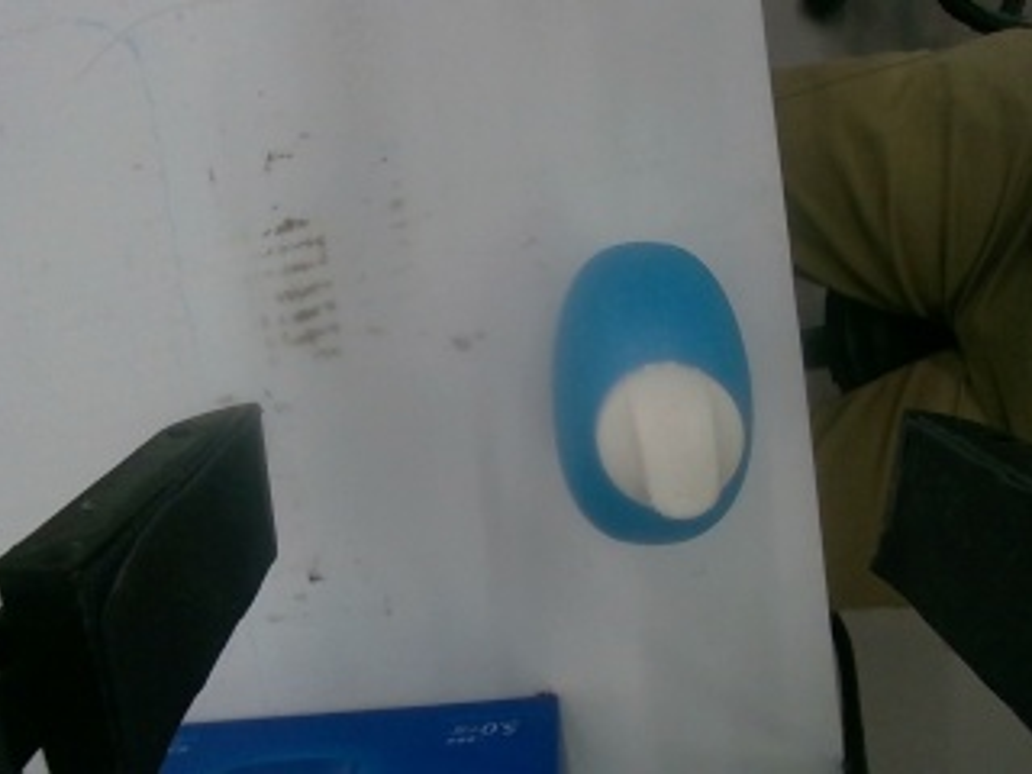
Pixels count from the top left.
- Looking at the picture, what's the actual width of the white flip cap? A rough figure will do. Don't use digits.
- Thirty-two millimetres.
